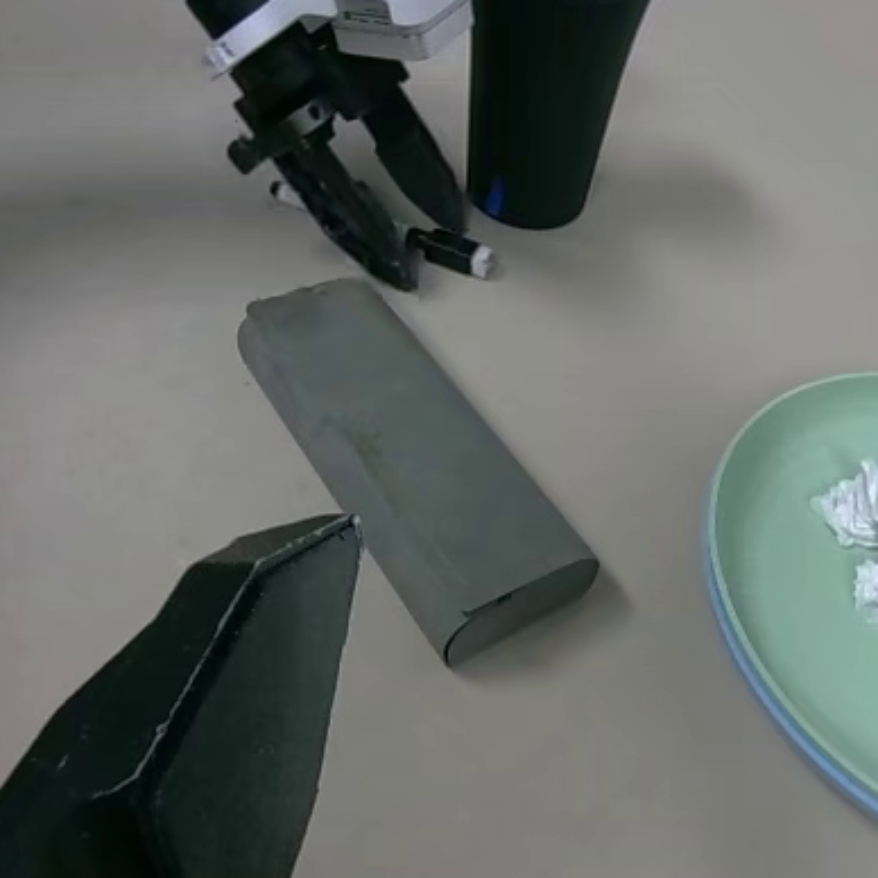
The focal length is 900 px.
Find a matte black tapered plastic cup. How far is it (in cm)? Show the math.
Location: (535, 127)
Opposite edges: (472, 66), (618, 80)
Apparent size = sqrt((618 - 472)^2 + (80 - 66)^2) = 147 px
Actual size: about 6.2 cm
Distance from the camera = focal length * actual size / apparent size = 900 * 6.2 / 147 = 38.0 cm
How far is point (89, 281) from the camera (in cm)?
36.1
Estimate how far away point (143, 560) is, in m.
0.284
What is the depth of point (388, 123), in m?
0.375
